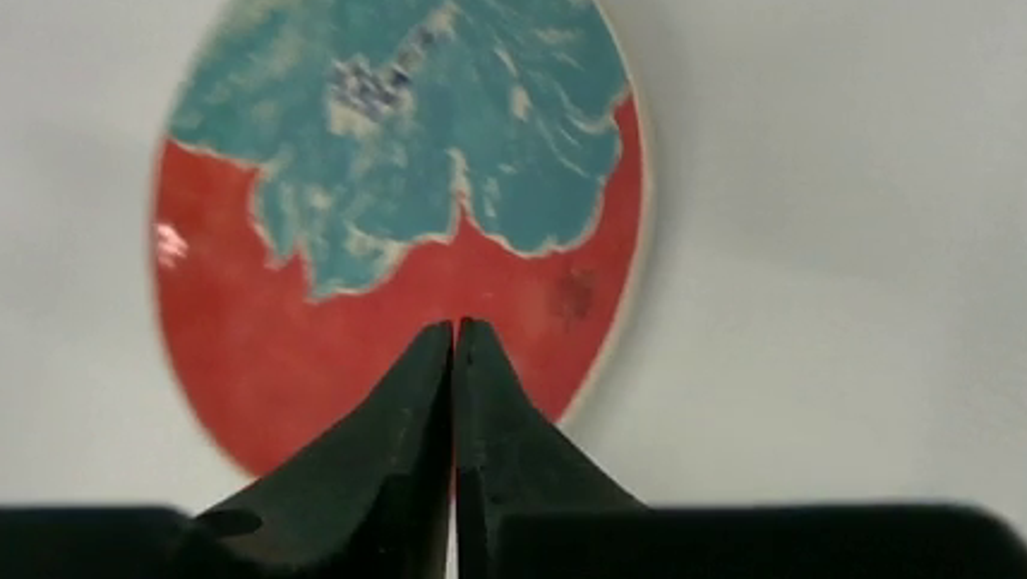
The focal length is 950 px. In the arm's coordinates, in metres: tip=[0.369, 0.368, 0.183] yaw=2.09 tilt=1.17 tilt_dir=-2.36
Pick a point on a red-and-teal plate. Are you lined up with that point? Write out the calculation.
Red-and-teal plate: pixel (401, 157)
Spot straight below the gripper: (745, 385)
Gap right in the picture: about -0.106 m
Gap up in the picture: about 0.079 m
Picture right, in the arm's axes = (cos(yaw), sin(yaw)) = (cos(2.09), sin(2.09)) = (-0.496, 0.868)
Picture up, in the arm's axes = (-sin(yaw), cos(yaw)) = (-0.868, -0.496)
Move = gap right * picture right + gap up * picture up = -0.106 * (-0.496, 0.868) + 0.079 * (-0.868, -0.496) = (-0.016, -0.131) m
Goal = tip + move = (0.369, 0.368) + (-0.016, -0.131) = (0.353, 0.237) m
Length of the move = sqrt((-0.016)^2 + (-0.131)^2) = 0.132 m
Lined up (within 0.02 m)? 0.132 >= 0.02, so no
